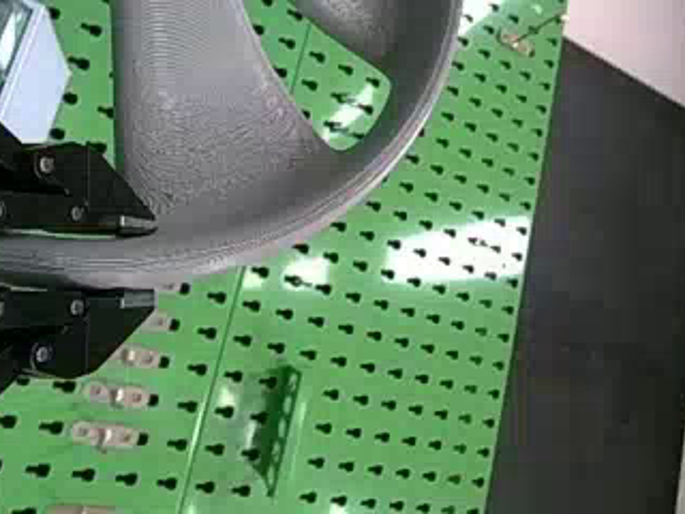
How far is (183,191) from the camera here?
154mm

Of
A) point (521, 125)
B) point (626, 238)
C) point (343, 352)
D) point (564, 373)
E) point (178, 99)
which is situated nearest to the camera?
point (178, 99)

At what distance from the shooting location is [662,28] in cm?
120.6

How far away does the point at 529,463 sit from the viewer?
0.896m

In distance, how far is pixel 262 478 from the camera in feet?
2.079

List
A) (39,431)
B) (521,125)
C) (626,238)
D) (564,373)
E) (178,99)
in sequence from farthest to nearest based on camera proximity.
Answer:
(626,238)
(564,373)
(521,125)
(39,431)
(178,99)

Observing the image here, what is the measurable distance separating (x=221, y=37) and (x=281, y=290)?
0.527 metres

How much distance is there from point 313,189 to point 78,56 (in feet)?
1.921

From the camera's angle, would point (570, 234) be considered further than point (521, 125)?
Yes

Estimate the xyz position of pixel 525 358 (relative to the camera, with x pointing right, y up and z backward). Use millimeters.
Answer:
(360, -200, -908)

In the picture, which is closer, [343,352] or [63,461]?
[63,461]

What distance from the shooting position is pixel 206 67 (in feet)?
0.512

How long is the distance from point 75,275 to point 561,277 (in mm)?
990

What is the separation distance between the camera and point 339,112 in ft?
2.375

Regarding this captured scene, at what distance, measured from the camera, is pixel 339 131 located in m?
0.723

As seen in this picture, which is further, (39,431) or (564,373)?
(564,373)

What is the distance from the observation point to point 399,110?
18.2 cm

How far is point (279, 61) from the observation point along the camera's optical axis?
0.692m

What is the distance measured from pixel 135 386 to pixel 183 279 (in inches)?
20.47

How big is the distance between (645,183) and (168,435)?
3.667 ft

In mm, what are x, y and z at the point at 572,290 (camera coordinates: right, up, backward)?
(481, -69, -966)

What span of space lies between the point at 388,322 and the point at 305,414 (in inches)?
7.40

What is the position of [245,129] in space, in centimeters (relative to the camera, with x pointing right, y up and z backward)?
(-3.5, 4.5, -16.5)
